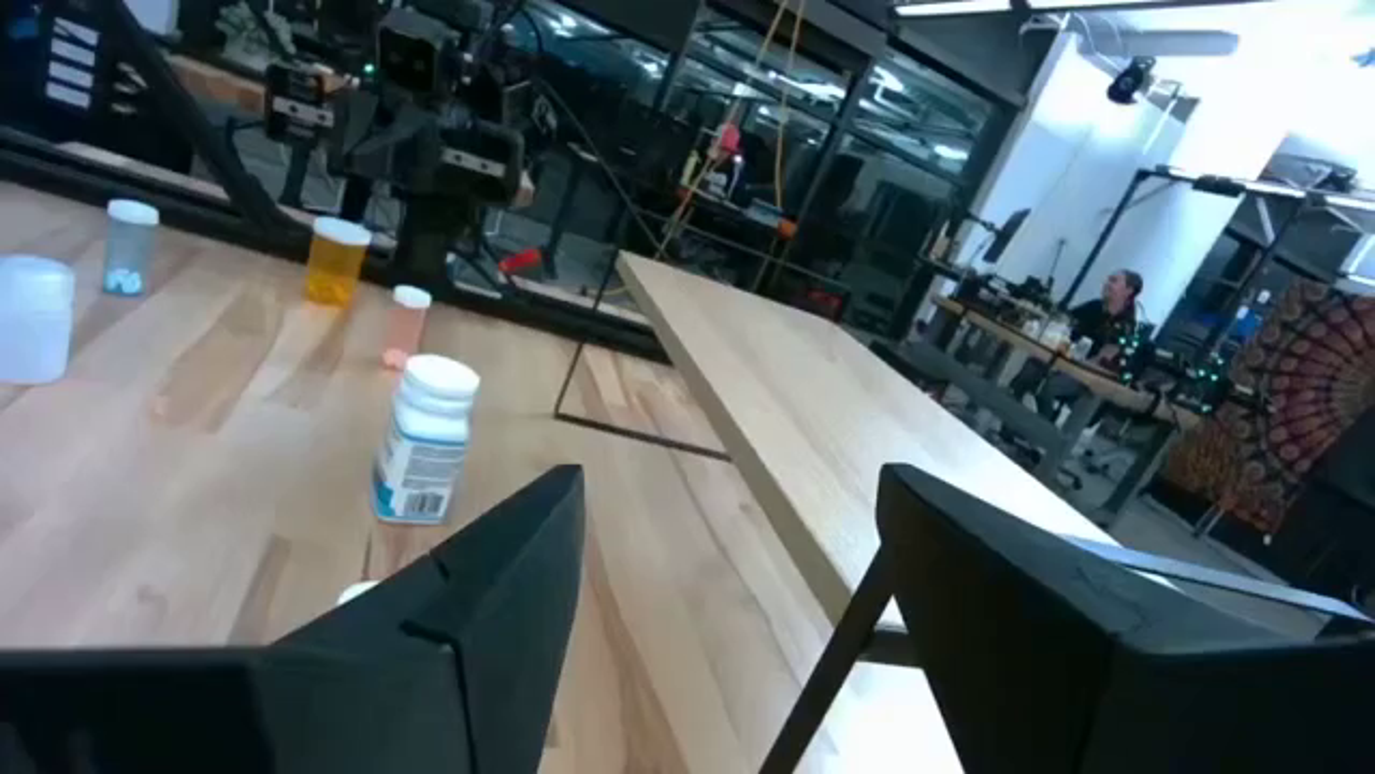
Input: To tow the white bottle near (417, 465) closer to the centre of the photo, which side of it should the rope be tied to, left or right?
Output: right
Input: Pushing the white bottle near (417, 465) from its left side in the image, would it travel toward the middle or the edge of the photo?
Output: the middle
